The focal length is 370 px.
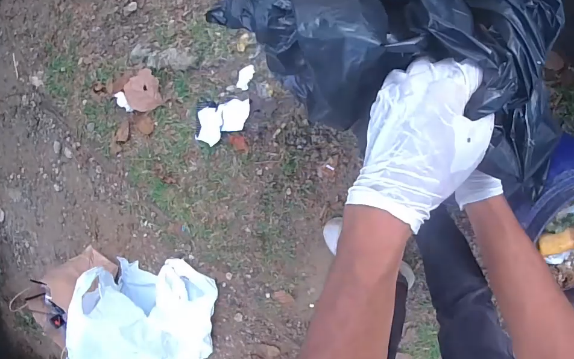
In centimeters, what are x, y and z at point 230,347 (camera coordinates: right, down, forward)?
(-24.0, 62.5, 131.0)

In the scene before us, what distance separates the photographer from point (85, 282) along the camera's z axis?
87.7cm

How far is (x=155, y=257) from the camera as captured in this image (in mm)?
1209

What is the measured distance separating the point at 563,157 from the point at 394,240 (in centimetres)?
43.4

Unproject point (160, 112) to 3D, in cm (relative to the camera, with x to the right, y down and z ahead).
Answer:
(-36.6, -19.8, 101.2)

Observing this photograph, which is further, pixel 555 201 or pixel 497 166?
pixel 555 201

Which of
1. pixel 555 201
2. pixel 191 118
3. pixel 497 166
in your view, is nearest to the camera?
pixel 497 166

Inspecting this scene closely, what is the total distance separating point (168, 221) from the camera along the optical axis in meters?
1.126

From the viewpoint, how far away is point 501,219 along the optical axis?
0.317m

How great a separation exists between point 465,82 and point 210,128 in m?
0.808

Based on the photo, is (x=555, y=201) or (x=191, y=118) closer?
(x=555, y=201)

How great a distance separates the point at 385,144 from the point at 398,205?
0.046 metres

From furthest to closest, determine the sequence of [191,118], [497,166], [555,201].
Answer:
[191,118], [555,201], [497,166]

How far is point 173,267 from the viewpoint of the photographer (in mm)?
1107

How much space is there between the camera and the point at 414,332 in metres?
1.110

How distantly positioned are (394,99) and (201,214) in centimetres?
91.7

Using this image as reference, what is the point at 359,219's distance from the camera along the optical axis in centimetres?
25.6

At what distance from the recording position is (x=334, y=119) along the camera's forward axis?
1.125 feet

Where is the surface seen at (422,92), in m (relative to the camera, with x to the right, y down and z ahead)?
(0.090, -0.063, 0.240)

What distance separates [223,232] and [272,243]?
0.156 metres

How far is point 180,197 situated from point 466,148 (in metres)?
0.967

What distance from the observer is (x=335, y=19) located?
26.1cm
